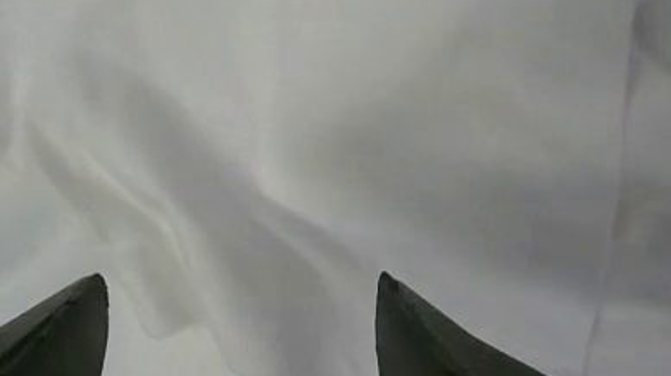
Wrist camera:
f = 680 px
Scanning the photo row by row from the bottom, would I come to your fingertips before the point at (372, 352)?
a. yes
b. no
b
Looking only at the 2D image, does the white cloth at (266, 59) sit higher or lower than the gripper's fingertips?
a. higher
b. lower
a
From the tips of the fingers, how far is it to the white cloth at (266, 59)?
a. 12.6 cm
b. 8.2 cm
b
